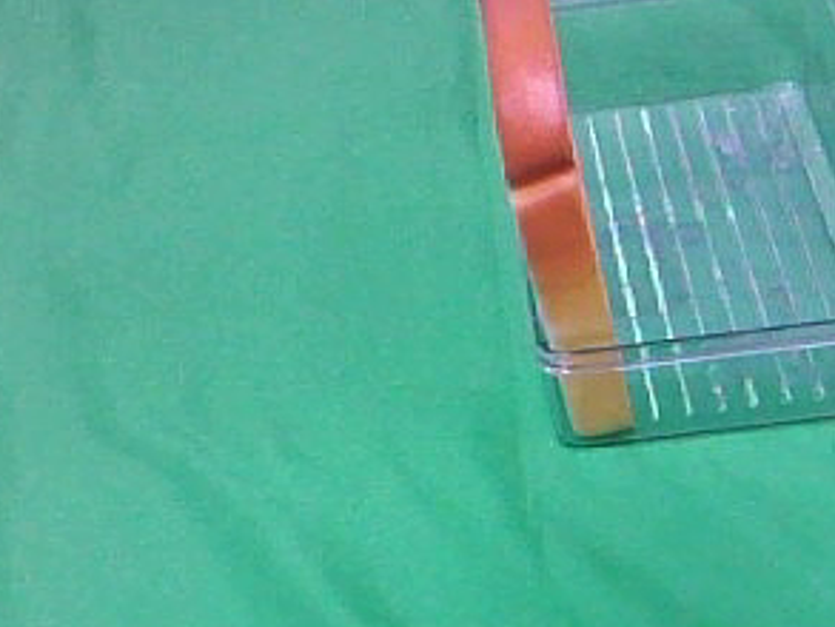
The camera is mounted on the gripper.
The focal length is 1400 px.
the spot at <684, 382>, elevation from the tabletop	3 centimetres
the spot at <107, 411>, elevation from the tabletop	0 centimetres
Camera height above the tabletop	36 centimetres
